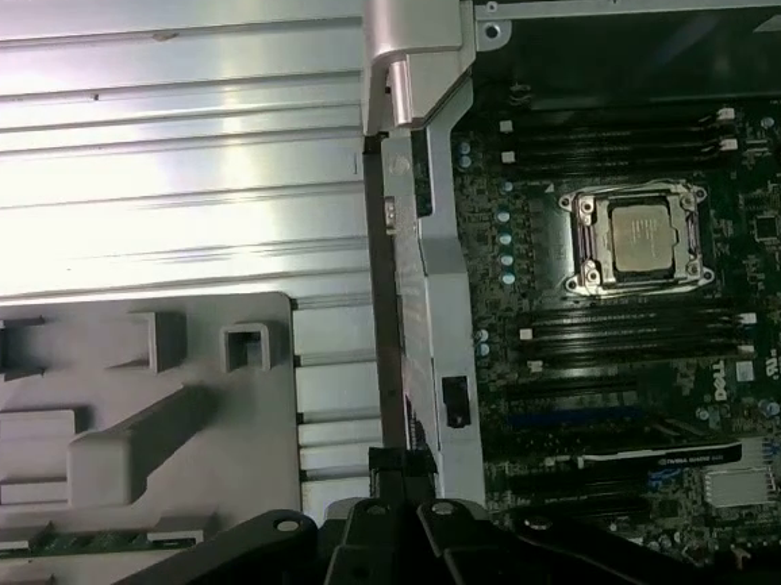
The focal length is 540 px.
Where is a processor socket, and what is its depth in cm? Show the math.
Pixel: (639, 237)
Opposite edges: (574, 244), (698, 234)
Apparent span = sqrt((698 - 574)**2 + (244 - 234)**2) = 124 px
Real span ~ 8.6 cm
Distance from the camera = focal length * real span / apparent span = 540 * 8.6 / 124 = 37.5 cm
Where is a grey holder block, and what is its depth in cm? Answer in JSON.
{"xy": [30, 477], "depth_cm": 35.4}
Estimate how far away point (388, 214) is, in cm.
34.6
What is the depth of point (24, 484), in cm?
34.7
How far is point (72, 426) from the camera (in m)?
0.35
